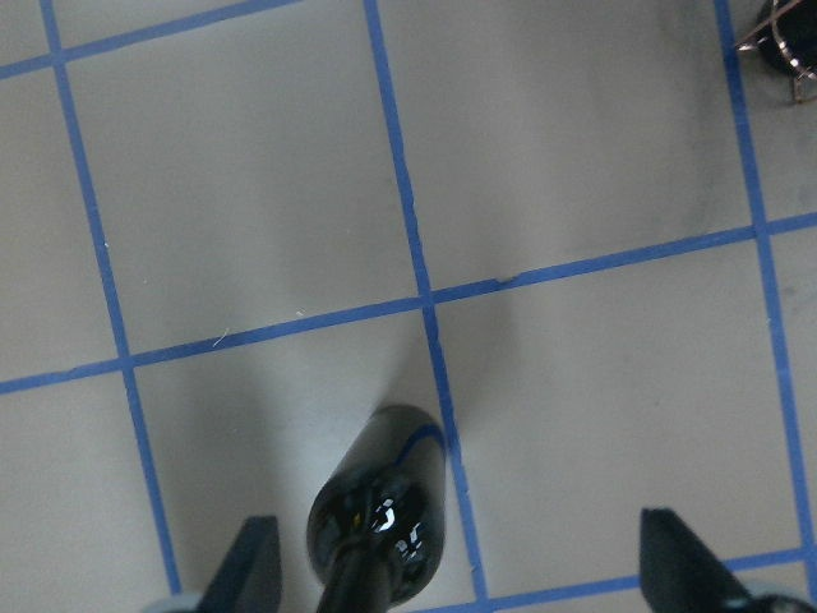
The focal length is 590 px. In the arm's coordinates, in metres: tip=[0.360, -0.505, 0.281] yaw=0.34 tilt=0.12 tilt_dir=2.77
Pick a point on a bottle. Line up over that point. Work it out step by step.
Bottle: at (375, 530)
Going straight down, the gripper lands at: (462, 377)
Offset right in the picture ≈ -0.041 m
Offset up in the picture ≈ -0.049 m
Picture right, in the arm's axes = (cos(yaw), sin(yaw)) = (cos(0.34), sin(0.34)) = (0.943, 0.333)
Picture up, in the arm's axes = (-sin(yaw), cos(yaw)) = (-0.333, 0.943)
Move = offset right × picture right + offset up × picture up = -0.041 × (0.943, 0.333) + (-0.049) × (-0.333, 0.943) = (-0.022, -0.060) m
New position = tip + move = (0.360, -0.505) + (-0.022, -0.060) = (0.338, -0.565) m
Length of the move = √((-0.022)² + (-0.060)²) = 0.064 m
Lined up already (within 0.02 m)? 0.064 ≥ 0.02, so no
